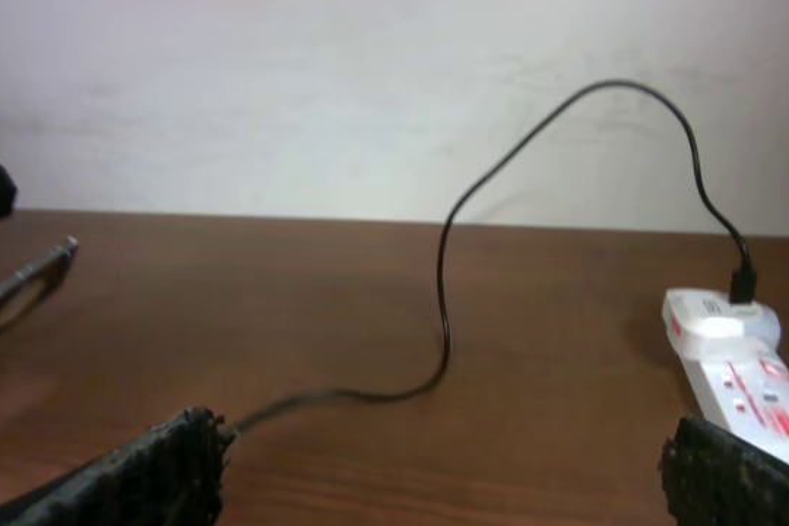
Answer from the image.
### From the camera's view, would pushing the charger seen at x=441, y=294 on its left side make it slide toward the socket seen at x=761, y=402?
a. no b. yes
b

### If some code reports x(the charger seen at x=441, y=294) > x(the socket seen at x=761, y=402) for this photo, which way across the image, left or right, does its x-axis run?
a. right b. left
b

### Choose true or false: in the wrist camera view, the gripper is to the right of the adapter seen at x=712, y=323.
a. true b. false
b

